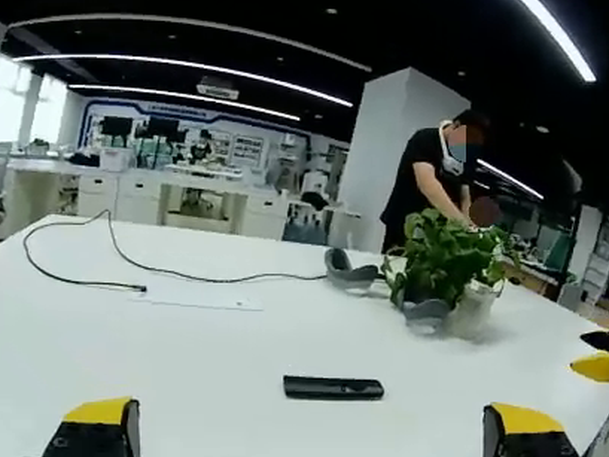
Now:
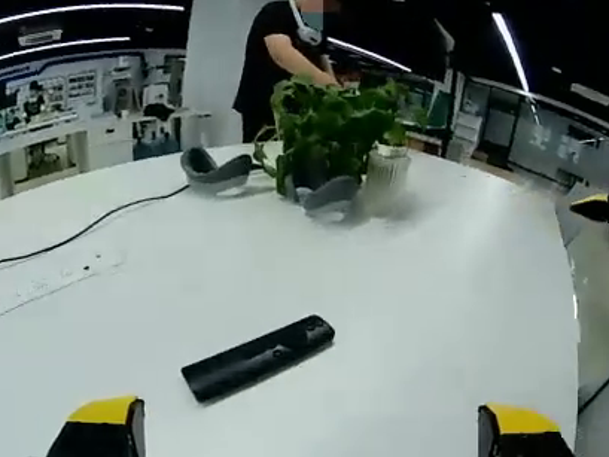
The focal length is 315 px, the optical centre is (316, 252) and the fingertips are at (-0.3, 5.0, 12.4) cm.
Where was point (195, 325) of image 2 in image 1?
[301, 361]
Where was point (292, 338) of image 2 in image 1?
[356, 386]
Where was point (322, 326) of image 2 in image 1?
[378, 387]
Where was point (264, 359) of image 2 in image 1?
[334, 389]
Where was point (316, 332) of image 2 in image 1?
[373, 389]
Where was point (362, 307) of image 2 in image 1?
[419, 391]
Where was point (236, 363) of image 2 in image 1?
[317, 385]
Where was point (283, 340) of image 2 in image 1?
[350, 385]
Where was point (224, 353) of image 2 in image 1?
[312, 378]
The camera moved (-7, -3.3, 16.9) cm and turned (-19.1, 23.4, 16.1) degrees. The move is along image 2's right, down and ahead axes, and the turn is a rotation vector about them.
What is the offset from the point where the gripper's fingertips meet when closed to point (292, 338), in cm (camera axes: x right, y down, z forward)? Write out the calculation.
In image 1: (356, 386)
Lens distortion: too large to triangulate
Estimated depth ≈ 28.7 cm
Right of the camera ≈ -2.2 cm
Down from the camera ≈ 8.0 cm
Offset = (right, down, depth) − fingertips = (-2.2, 8.0, 28.7) − (-0.3, 5.0, 12.4) = (-1.9, 3.0, 16.3) cm
Is that point where the fingertips would close? no
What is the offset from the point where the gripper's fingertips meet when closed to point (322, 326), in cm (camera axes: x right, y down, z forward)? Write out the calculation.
In image 1: (378, 387)
Lens distortion: too large to triangulate
Estimated depth ≈ 30.6 cm
Right of the camera = (x − centre x) × depth / focal length = (322 − 316) × 30.6 / 315 = 0.6 cm
Down from the camera = (y − centre y) × depth / focal length = (326 − 252) × 30.6 / 315 = 7.2 cm
Offset = (right, down, depth) − fingertips = (0.6, 7.2, 30.6) − (-0.3, 5.0, 12.4) = (0.9, 2.2, 18.2) cm
Is that point where the fingertips would close? no
